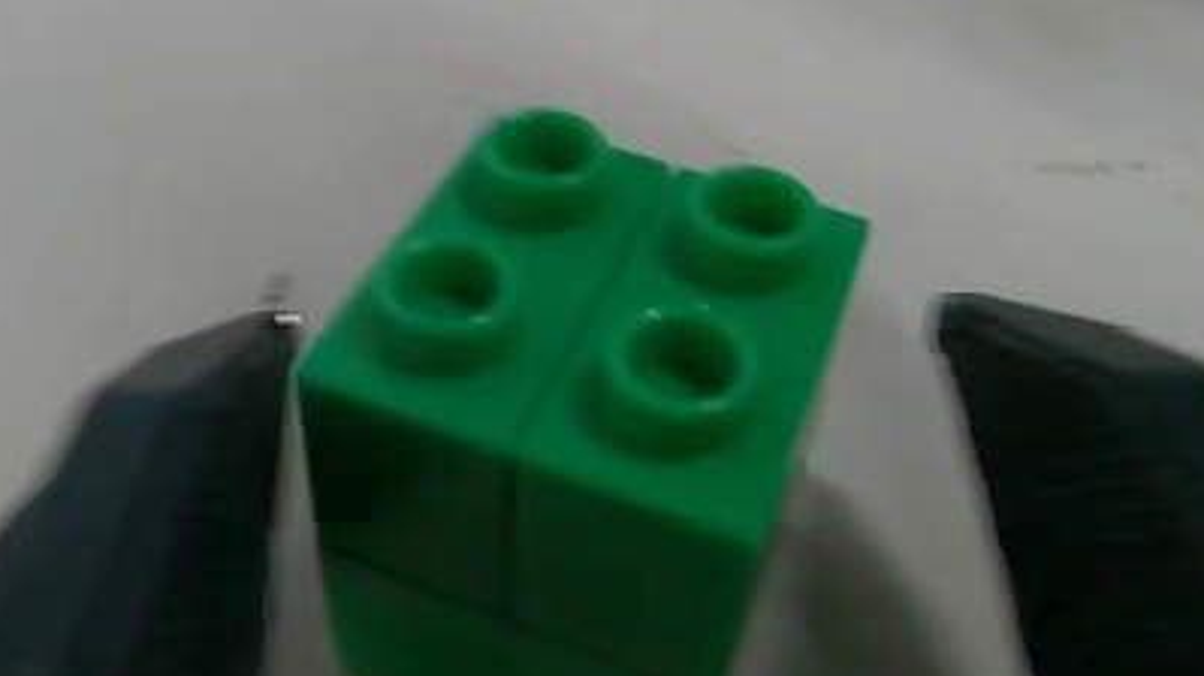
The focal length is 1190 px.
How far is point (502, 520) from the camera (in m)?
0.081
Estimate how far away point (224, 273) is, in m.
0.138
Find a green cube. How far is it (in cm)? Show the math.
Position in the image: (577, 436)
Edge pixels: (302, 365), (777, 514)
Apparent size = √((777 − 302)² + (514 − 365)²) = 498 px
Real size ≈ 3.5 cm
Distance = focal length × real size / apparent size = 1190 × 3.5 / 498 = 8.4 cm
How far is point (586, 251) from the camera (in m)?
0.093
